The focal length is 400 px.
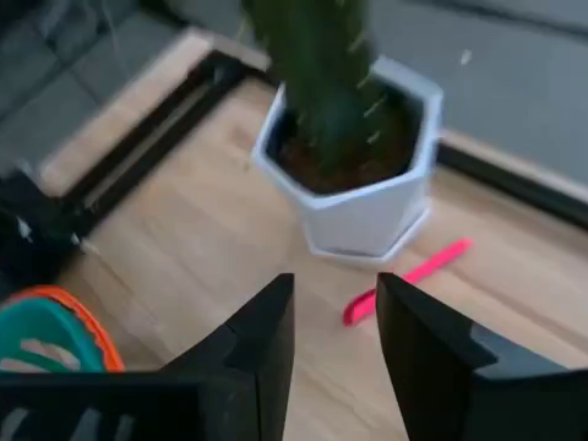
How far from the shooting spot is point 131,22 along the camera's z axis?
248.1cm

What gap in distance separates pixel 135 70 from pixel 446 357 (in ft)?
8.122

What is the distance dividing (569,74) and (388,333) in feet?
5.893

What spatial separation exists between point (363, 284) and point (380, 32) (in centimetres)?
177.5

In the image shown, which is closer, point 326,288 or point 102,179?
point 326,288

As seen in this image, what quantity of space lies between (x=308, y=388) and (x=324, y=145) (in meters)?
0.212

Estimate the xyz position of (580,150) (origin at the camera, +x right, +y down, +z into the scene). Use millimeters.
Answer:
(953, -235, 1290)

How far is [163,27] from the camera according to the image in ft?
7.727

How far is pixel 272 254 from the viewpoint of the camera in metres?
0.424

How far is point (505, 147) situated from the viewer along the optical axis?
4.486ft

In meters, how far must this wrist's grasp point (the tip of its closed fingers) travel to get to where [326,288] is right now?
0.285

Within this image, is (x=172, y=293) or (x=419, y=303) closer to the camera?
(x=419, y=303)

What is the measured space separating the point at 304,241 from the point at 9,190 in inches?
14.91

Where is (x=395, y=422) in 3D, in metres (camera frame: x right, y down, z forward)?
(0.082, 0.163, 0.318)

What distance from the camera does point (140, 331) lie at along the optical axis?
422 millimetres

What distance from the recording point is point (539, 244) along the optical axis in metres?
0.353

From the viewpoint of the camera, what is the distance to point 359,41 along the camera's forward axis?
0.214 meters

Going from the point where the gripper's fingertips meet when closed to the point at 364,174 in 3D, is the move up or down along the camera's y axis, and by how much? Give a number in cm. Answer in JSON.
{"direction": "up", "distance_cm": 5.3}

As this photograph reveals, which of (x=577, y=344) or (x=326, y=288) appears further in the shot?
(x=326, y=288)

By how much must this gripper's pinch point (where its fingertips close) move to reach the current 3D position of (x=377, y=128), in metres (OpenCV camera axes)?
(0.047, -0.084, 0.173)

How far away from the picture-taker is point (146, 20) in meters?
2.448

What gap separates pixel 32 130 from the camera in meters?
2.188

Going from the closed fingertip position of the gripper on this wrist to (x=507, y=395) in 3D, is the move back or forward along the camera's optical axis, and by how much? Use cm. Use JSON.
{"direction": "back", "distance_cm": 5.9}

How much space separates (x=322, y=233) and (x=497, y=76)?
5.056 feet

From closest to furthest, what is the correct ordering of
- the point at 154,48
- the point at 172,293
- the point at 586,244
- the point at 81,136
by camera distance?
the point at 586,244, the point at 172,293, the point at 81,136, the point at 154,48

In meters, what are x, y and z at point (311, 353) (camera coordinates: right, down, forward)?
(0.017, 0.121, 0.362)

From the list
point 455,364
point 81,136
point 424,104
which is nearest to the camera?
point 455,364
